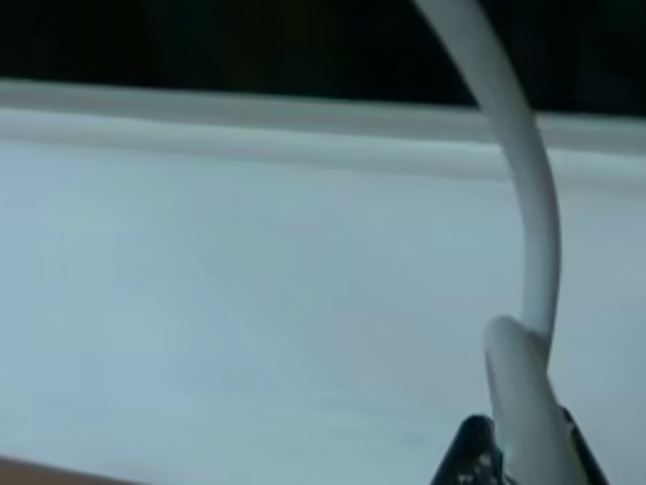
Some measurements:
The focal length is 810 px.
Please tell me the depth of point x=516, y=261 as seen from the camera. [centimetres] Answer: Approximately 50.5 centimetres
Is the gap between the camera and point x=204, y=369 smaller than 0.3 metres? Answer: No
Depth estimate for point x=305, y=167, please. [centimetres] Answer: Approximately 53.6 centimetres
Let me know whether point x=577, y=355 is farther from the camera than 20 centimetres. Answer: Yes
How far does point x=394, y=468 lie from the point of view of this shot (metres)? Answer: Approximately 0.651 metres
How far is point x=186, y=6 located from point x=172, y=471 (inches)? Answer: Approximately 16.0 inches
